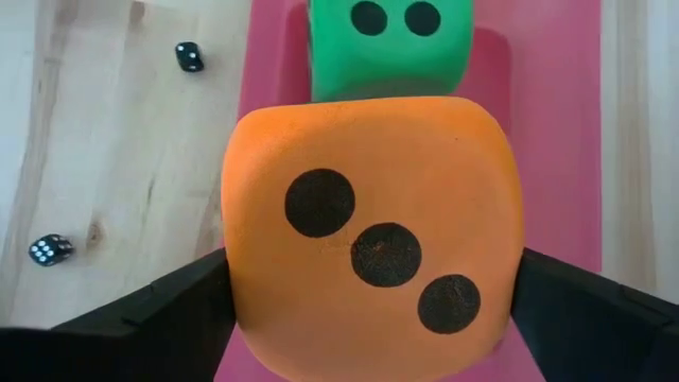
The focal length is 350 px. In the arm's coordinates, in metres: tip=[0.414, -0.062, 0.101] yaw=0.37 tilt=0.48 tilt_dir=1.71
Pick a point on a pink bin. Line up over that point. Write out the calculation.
Pink bin: pixel (532, 79)
Where the gripper would land: (374, 254)
Error right in the image ≈ 0.139 m
Error up in the image ≈ 0.117 m
Image right, in the arm's axes = (cos(yaw), sin(yaw)) = (cos(0.37), sin(0.37)) = (0.932, 0.362)
Image up, in the arm's axes = (-sin(yaw), cos(yaw)) = (-0.362, 0.932)
Move = error right · image right + error up · image up = 0.139 · (0.932, 0.362) + 0.117 · (-0.362, 0.932) = (0.087, 0.159) m
Goal = tip + move = (0.414, -0.062) + (0.087, 0.159) = (0.501, 0.097) m
Length of the move = √(0.087² + 0.159²) = 0.181 m
Lined up to begin with (within 0.02 m)? 0.181 ≥ 0.02, so no
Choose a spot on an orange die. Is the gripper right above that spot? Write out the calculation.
Orange die: pixel (371, 191)
Where the gripper would land: (374, 254)
Error right in the image ≈ -0.006 m
Error up in the image ≈ 0.016 m
Image right, in the arm's axes = (cos(yaw), sin(yaw)) = (cos(0.37), sin(0.37)) = (0.932, 0.362)
Image up, in the arm's axes = (-sin(yaw), cos(yaw)) = (-0.362, 0.932)
Move = error right · image right + error up · image up = -0.006 · (0.932, 0.362) + 0.016 · (-0.362, 0.932) = (-0.011, 0.013) m
Goal = tip + move = (0.414, -0.062) + (-0.011, 0.013) = (0.403, -0.049) m
Length of the move = √((-0.011)² + 0.013²) = 0.017 m
Lined up (within 0.02 m)? 0.017 < 0.02, so yes
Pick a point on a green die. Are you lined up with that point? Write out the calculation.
Green die: pixel (389, 49)
Where the gripper would land: (374, 254)
Error right in the image ≈ 0.015 m
Error up in the image ≈ 0.089 m
Image right, in the arm's axes = (cos(yaw), sin(yaw)) = (cos(0.37), sin(0.37)) = (0.932, 0.362)
Image up, in the arm's axes = (-sin(yaw), cos(yaw)) = (-0.362, 0.932)
Move = error right · image right + error up · image up = 0.015 · (0.932, 0.362) + 0.089 · (-0.362, 0.932) = (-0.018, 0.088) m
Goal = tip + move = (0.414, -0.062) + (-0.018, 0.088) = (0.396, 0.026) m
Length of the move = √((-0.018)² + 0.088²) = 0.090 m
Lined up (within 0.02 m)? 0.090 ≥ 0.02, so no
